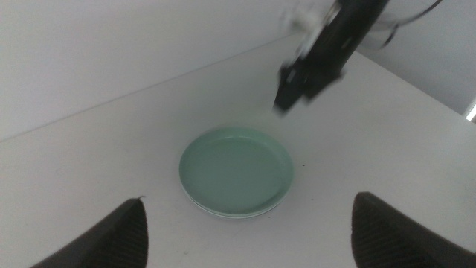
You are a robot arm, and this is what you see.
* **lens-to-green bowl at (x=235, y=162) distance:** 0.581 m
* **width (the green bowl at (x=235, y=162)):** 0.186 m
